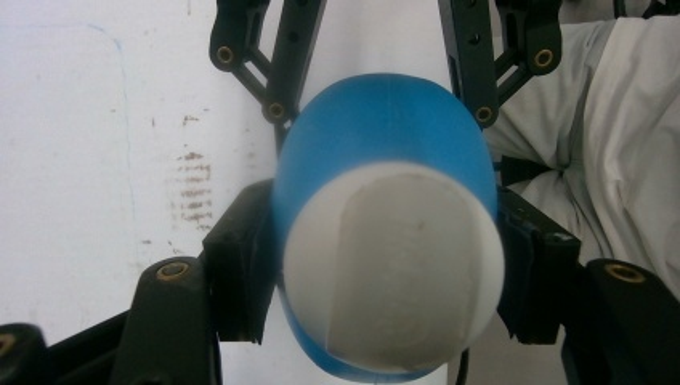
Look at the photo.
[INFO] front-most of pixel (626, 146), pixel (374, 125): pixel (374, 125)
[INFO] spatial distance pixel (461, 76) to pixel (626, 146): 37.9 cm
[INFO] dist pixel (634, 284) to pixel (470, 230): 3.3 cm
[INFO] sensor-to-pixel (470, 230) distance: 6.6 cm
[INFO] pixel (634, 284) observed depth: 6.5 cm
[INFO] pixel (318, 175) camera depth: 7.2 cm
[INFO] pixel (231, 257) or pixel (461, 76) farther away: pixel (461, 76)
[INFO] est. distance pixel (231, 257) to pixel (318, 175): 2.5 cm
